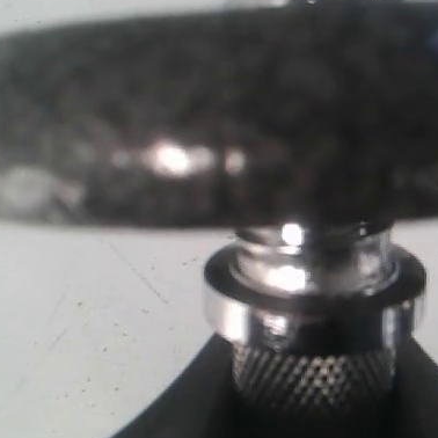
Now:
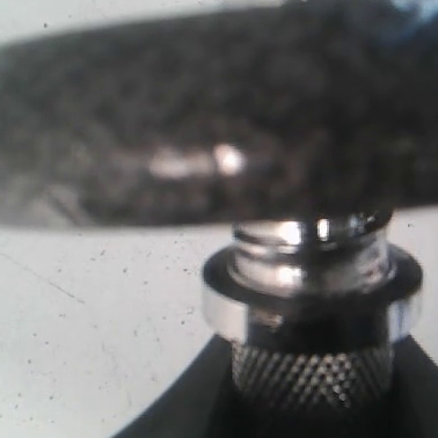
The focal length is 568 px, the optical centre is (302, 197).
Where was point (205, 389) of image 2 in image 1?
on the gripper
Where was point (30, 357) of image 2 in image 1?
[104, 346]
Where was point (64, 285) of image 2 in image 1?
[149, 283]
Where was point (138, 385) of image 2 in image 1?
hidden
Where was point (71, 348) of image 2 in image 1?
[142, 345]
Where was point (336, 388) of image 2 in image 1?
moved
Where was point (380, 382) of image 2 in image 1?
on the gripper
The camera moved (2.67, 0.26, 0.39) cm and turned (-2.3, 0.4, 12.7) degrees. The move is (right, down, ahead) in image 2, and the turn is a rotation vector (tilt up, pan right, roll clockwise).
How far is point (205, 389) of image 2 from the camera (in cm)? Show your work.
In image 1: it moves with the camera, so can't triangulate
Estimated depth: about 8.1 cm
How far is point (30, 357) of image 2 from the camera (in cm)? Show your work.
In image 1: (104, 346)
Lens distortion: small
Without the rotation = (104, 346) rotated by (2.3, -0.4, -12.7) degrees = (137, 362)
Disparity in x = 137 - 30 = 107 px
Pixels from centre = 137 - 302 = -165 px
Depth = (focal length * move right - pixels from centre * move ahead) / disparity = (568 * 2.67 - (-165) * 0.39) / 107 = (1516.56 - (-64.35)) / 107 = 1580.91 / 107 = 14.8 cm
